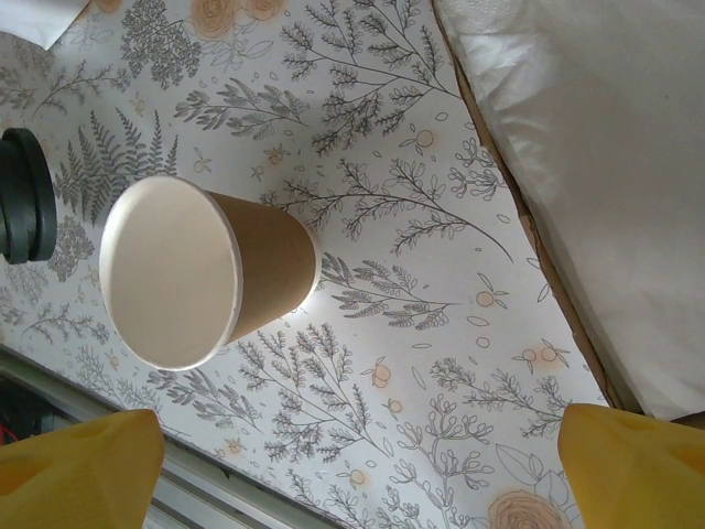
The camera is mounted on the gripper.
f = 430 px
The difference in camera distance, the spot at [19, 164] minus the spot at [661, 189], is 100 mm.
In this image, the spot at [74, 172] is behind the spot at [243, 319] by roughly 171 mm.
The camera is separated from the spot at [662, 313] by 159 mm.
